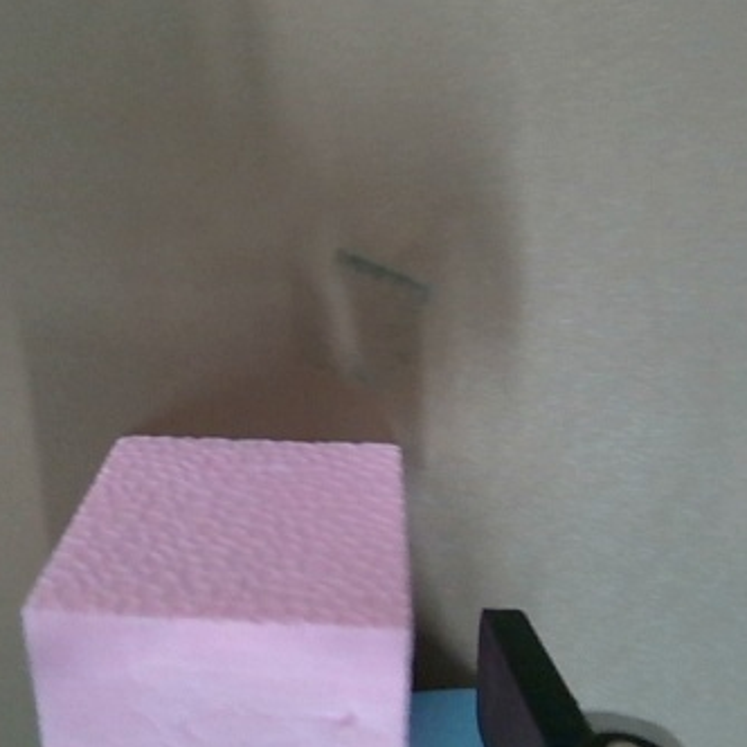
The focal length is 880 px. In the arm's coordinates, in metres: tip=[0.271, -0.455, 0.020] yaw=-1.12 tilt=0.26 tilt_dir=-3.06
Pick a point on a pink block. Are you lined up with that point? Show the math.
Pink block: pixel (221, 669)
Spot straight below the gripper: (220, 658)
Gap right in the picture ≈ 0.006 m
Gap up in the picture ≈ 0.024 m
Picture right, in the arm's axes = (cos(yaw), sin(yaw)) = (cos(-1.12), sin(-1.12)) = (0.436, -0.900)
Picture up, in the arm's axes = (-sin(yaw), cos(yaw)) = (0.900, 0.436)
Move = gap right · picture right + gap up · picture up = 0.006 · (0.436, -0.900) + 0.024 · (0.900, 0.436) = (0.024, 0.005) m
Goal = tip + move = (0.271, -0.455) + (0.024, 0.005) = (0.295, -0.450) m
Distance to move = √(0.024² + 0.005²) = 0.025 m
Lined up (within 0.02 m)? 0.025 ≥ 0.02, so no
